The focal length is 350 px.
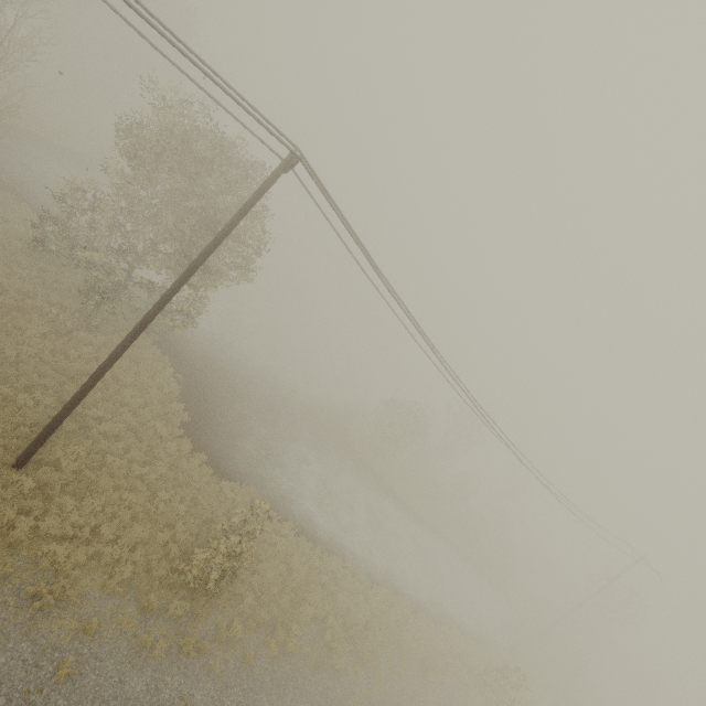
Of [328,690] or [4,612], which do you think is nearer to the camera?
[4,612]

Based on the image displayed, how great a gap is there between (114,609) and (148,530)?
2677 mm

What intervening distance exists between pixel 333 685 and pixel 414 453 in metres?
22.7

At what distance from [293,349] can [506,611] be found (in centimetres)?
3279

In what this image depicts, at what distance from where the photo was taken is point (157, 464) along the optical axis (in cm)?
1435

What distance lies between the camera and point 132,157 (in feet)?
48.0

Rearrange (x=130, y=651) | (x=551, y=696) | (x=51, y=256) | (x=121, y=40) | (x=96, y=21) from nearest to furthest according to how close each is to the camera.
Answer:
(x=130, y=651)
(x=51, y=256)
(x=551, y=696)
(x=96, y=21)
(x=121, y=40)

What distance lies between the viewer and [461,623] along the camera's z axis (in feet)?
80.6

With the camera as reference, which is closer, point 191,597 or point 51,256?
point 191,597

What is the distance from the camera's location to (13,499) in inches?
395

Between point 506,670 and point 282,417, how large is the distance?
20204 millimetres

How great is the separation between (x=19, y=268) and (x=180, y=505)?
13209 mm

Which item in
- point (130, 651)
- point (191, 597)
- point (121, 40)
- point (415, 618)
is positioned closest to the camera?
point (130, 651)

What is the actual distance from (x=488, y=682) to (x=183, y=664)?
1989 centimetres

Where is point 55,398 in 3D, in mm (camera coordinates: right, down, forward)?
(-11113, 1711, 13195)

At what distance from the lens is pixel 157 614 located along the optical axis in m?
10.6

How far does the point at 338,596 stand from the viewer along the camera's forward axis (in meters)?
16.8

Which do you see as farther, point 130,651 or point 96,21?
point 96,21

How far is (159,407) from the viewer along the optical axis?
645 inches

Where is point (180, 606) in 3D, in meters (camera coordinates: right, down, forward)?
(-5.53, 8.11, 11.31)

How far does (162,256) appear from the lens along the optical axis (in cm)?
1558

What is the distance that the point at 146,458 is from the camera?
1423 centimetres
